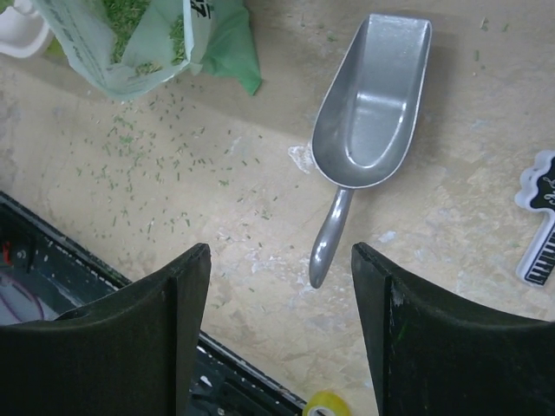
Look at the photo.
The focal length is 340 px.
Q1. how far away is the point at (96, 97) from the camera in this shot
A1. 47.1 centimeters

Q2. how far away is the point at (421, 151) from the camera in this shot
A2. 29.2 centimeters

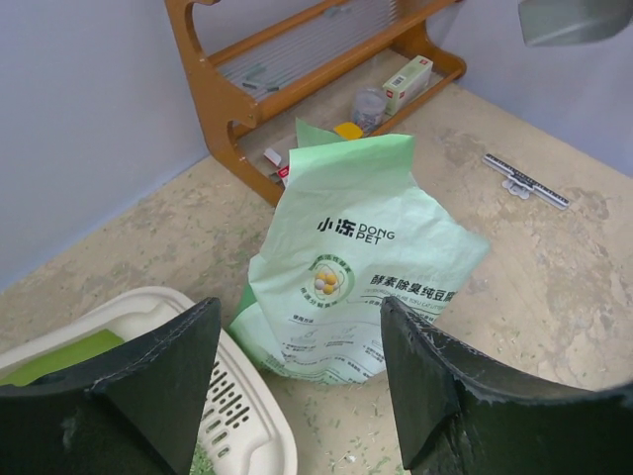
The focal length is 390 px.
Q3. how far away is the point at (113, 284) from the camera in this shot
A3. 52.1 centimeters

Q4. how far away is the point at (1, 275) from the camera in this shot
A4. 51.0 centimeters

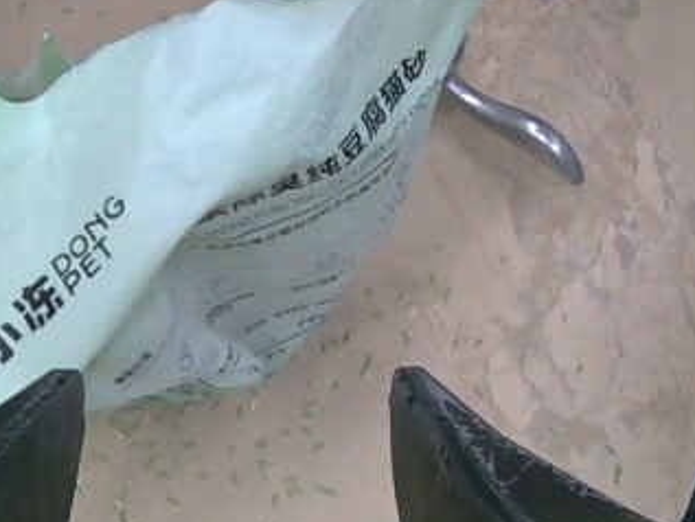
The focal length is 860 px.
Q5. how far away is the point at (518, 422) from the camera in this shot
A5. 46.9 centimeters

Q6. how far away is the point at (623, 273) from the camera in this shot
A6. 52.2 centimeters

